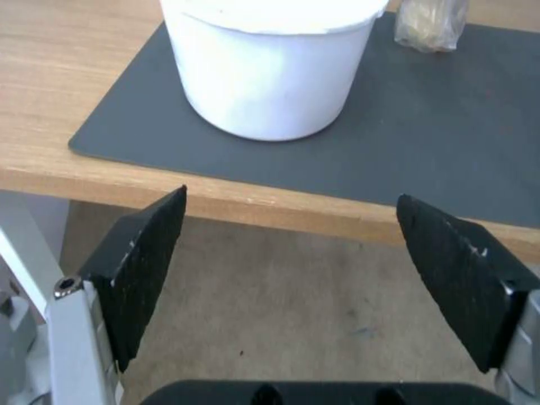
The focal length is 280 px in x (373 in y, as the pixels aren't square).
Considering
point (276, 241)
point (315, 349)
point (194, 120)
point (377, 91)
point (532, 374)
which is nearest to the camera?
point (532, 374)

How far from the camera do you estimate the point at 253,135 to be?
272mm

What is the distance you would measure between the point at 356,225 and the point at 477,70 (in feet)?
1.073

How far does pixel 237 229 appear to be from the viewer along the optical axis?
127.5cm

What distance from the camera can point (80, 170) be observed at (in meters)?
0.239

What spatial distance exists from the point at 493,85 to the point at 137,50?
1.601ft

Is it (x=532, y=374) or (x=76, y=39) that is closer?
(x=532, y=374)

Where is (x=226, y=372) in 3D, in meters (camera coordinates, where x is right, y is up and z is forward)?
(-0.140, -0.431, 0.945)

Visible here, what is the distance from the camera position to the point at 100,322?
0.074 m

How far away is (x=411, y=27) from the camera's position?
0.403 meters

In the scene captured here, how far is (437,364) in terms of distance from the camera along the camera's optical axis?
3.158ft

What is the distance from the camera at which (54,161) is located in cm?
24.2

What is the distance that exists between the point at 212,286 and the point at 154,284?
1.062 metres

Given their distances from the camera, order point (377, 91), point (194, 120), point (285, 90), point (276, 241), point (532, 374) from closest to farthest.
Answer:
point (532, 374) → point (285, 90) → point (194, 120) → point (377, 91) → point (276, 241)

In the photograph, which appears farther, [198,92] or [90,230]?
[90,230]

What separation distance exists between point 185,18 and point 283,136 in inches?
4.56

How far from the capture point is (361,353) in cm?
97.5

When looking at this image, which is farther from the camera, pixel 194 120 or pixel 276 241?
pixel 276 241

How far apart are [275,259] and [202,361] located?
0.417 metres

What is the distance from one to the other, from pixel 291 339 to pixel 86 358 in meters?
1.013

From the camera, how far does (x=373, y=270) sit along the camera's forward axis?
116.6 cm

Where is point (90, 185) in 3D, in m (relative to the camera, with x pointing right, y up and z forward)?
(-0.156, 0.013, 0.240)

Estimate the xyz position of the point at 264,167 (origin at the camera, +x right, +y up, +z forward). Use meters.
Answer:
(-0.003, 0.026, 0.259)
